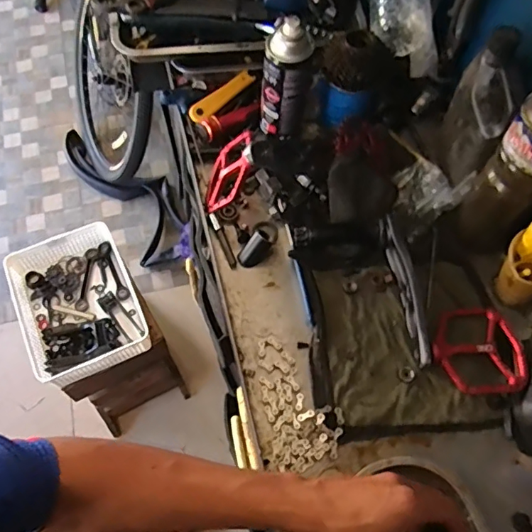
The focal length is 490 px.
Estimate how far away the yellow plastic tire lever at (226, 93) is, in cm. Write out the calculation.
Edges: (190, 119), (254, 75)
Real size ≈ 12.1 cm
Size in the image = √((254 - 190)² + (119 - 75)²) = 78 px
Distance = focal length × real size / size in the image = 490 × 12.1 / 78 = 76.0 cm
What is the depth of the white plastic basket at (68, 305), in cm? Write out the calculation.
Edges: (53, 236), (102, 373)
Real size ≈ 33.0 cm
Size in the image = √((102 - 53)² + (373 - 236)²) = 145 px
Distance = focal length × real size / size in the image = 490 × 33.0 / 145 = 111.5 cm
